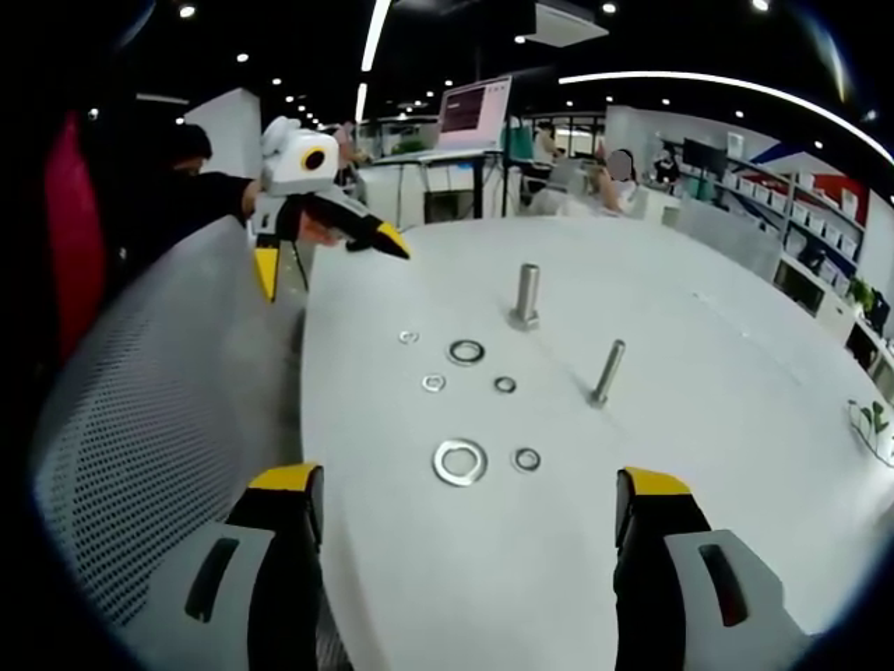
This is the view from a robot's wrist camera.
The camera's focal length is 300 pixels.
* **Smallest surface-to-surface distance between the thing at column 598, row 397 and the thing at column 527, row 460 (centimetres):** 6.9
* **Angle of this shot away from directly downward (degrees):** 54
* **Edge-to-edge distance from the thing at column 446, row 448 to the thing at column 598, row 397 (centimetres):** 9.7
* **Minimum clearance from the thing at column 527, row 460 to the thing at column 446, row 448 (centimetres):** 1.7
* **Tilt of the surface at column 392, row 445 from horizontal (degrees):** 0
